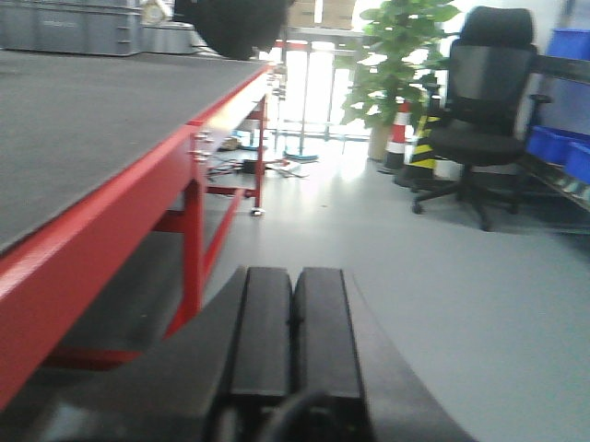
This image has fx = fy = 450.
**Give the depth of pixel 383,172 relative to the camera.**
3262 mm

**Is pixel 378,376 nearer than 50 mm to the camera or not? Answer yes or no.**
No

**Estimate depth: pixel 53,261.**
386 mm

